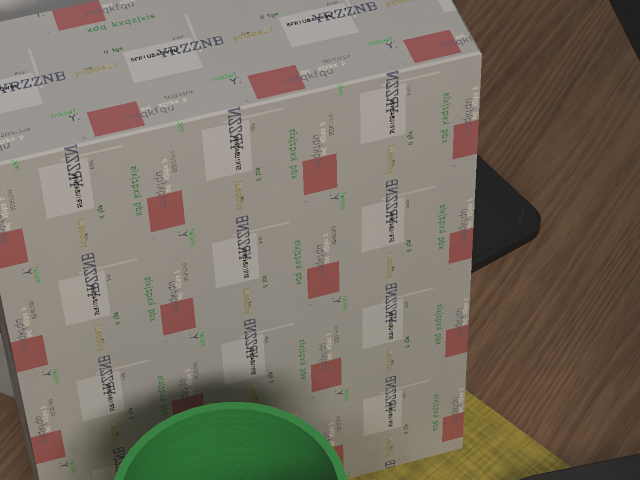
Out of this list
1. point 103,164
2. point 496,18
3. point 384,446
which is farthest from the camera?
point 496,18

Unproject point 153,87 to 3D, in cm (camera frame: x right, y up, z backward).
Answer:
(-5.2, 4.8, -62.9)

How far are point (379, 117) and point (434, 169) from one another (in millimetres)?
36

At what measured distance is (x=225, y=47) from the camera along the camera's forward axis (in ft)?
2.105

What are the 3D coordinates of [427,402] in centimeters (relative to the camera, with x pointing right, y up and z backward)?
(4.1, -6.2, -76.1)

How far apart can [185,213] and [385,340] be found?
11.3cm

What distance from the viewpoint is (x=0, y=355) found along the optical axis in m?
0.797

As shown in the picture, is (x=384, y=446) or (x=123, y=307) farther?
(x=384, y=446)

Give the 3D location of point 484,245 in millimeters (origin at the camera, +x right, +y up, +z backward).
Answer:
(70, -2, -855)

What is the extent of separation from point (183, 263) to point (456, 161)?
0.319 feet

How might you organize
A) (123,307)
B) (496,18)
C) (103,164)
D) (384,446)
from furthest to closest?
(496,18) > (384,446) > (123,307) > (103,164)

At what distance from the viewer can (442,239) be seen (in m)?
0.696

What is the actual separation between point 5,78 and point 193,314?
107 millimetres

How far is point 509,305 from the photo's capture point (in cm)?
84.3

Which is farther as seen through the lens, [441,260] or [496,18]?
[496,18]

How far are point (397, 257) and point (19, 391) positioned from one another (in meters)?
0.140

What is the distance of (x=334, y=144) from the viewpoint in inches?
25.45

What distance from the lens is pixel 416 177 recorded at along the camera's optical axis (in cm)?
67.0

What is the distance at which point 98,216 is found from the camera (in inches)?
25.07

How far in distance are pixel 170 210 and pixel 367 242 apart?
0.252 feet

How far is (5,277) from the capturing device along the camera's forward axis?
644 mm

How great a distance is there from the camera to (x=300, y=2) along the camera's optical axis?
65.6cm

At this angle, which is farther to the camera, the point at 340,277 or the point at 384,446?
the point at 384,446
